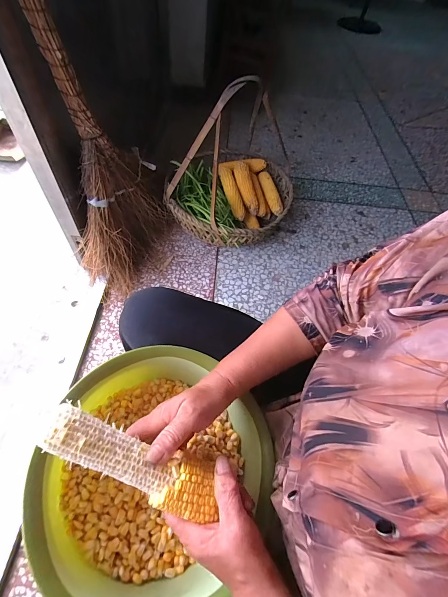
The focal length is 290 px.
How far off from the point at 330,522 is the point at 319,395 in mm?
91

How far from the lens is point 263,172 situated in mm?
1138

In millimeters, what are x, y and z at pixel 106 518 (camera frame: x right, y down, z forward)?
(-137, 253, 355)

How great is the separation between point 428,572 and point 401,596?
0.073ft

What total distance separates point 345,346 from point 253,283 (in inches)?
28.88

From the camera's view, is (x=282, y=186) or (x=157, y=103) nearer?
(x=282, y=186)

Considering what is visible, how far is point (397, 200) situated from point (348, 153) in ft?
1.366

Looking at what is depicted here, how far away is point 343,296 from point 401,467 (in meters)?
0.202

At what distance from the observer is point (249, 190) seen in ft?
3.444

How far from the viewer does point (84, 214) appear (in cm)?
76.8

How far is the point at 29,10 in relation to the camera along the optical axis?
0.440 meters

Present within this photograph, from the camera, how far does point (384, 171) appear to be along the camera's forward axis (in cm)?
151.6

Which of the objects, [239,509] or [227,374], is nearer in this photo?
[239,509]

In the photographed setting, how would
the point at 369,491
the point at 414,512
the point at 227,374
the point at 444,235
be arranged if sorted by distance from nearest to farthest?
the point at 414,512 → the point at 369,491 → the point at 444,235 → the point at 227,374

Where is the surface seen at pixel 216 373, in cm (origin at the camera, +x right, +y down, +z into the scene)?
(-0.9, 8.8, 35.8)

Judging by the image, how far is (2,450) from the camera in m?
0.713

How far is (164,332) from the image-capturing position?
0.397 m

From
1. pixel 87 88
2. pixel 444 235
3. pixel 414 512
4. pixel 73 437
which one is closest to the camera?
pixel 414 512

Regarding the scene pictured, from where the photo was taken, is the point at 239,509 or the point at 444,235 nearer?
the point at 444,235

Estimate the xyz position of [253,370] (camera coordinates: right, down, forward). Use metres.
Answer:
(0.036, 0.086, 0.366)

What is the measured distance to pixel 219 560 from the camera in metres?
0.286

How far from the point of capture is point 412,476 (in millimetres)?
199

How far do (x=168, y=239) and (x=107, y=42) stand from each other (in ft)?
3.507
